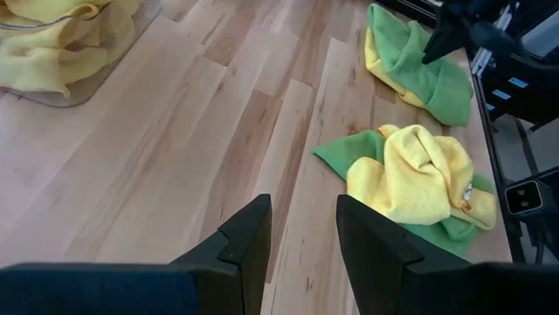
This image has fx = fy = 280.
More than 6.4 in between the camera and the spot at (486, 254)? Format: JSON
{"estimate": true}

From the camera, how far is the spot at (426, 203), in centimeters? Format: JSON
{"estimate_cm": 30.1}

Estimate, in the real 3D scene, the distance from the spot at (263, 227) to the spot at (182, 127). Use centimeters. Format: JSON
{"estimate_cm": 27.5}

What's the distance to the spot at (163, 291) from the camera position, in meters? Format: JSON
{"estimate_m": 0.035}

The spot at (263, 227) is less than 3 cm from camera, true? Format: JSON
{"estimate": false}

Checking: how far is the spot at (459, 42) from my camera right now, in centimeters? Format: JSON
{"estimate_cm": 43.4}

